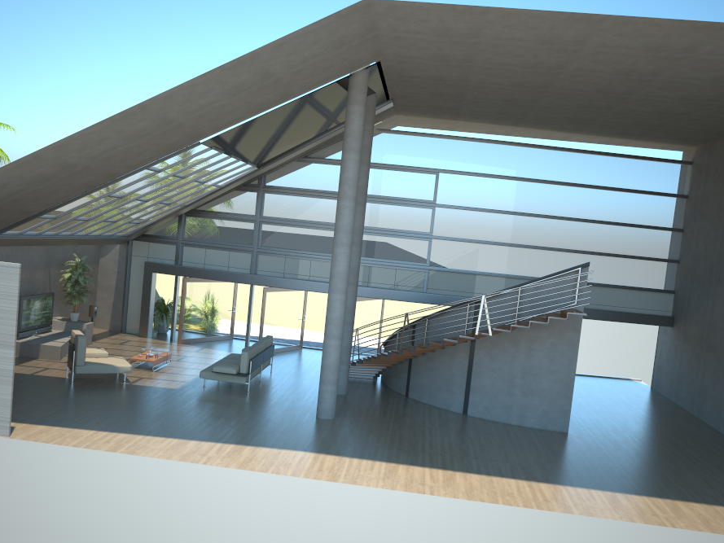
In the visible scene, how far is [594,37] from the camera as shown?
1131cm

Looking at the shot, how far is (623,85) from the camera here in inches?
561

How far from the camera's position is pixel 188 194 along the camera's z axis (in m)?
19.1

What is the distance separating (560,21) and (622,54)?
1.96 metres

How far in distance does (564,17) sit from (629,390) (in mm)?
13669

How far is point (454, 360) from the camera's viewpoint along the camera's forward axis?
16155 mm

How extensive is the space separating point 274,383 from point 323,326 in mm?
11209

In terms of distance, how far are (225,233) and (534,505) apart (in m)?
13.1

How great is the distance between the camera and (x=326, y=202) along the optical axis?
20.6 metres

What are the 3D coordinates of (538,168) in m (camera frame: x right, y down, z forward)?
(4.98, -2.89, 20.52)

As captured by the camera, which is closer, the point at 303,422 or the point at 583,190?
the point at 303,422

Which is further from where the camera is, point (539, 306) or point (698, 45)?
point (539, 306)

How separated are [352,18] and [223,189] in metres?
9.68

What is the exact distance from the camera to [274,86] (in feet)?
42.1

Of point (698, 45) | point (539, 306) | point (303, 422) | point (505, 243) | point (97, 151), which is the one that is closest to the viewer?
point (698, 45)

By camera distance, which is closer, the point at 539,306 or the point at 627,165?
the point at 539,306

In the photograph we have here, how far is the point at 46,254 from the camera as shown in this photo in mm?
19120

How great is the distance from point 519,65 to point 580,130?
705 centimetres

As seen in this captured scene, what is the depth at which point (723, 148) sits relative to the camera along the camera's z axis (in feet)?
61.3

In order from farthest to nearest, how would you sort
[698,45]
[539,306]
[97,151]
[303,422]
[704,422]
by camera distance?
[704,422] → [539,306] → [303,422] → [97,151] → [698,45]

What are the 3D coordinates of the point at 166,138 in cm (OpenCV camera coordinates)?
(-359, -244, 1325)

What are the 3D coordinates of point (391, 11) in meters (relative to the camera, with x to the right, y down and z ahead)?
(0.44, -3.91, 10.97)

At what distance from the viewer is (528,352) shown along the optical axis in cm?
1538
